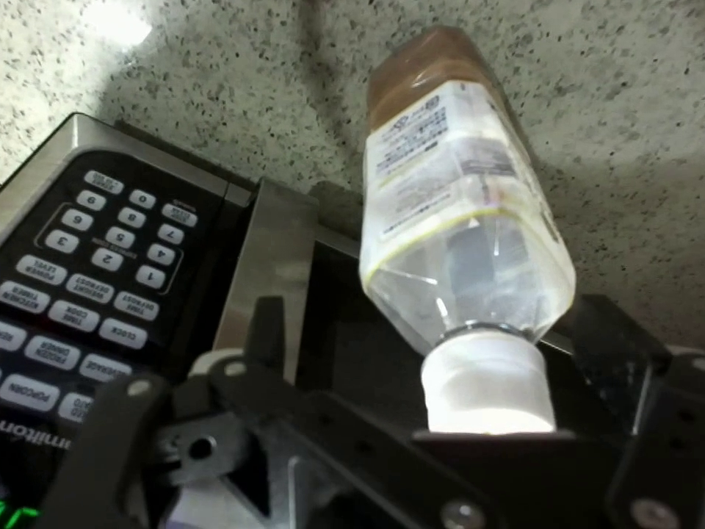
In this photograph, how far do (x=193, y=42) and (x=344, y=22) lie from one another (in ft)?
0.27

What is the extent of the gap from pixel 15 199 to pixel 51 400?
9.6 centimetres

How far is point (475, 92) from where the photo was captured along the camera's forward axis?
210 mm

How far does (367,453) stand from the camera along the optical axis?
0.08m

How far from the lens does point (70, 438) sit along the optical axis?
17.2 cm

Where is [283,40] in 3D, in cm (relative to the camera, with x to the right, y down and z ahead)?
(-3.7, -11.9, 28.6)

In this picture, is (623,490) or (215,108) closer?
(623,490)

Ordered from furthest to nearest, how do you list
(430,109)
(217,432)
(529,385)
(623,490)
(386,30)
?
(386,30), (430,109), (529,385), (217,432), (623,490)

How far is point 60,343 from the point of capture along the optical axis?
0.627 ft

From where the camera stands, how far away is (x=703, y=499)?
7.4 centimetres

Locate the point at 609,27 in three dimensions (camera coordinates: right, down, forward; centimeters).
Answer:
(13.0, -12.0, 27.8)

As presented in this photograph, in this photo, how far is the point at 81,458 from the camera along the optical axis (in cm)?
8.7

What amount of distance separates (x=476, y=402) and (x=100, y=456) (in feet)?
0.32

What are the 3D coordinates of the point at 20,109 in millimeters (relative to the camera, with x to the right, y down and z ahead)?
(-199, -93, 317)

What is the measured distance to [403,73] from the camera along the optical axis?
0.827 feet

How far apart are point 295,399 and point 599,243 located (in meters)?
0.33

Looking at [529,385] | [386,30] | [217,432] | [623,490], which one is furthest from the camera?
[386,30]

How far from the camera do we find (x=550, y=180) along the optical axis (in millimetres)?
339

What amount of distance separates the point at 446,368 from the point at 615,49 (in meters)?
0.22

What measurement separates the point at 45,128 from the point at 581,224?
34.6 centimetres

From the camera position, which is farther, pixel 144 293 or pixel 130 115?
pixel 130 115

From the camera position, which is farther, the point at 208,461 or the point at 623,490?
the point at 208,461

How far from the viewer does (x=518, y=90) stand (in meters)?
0.30
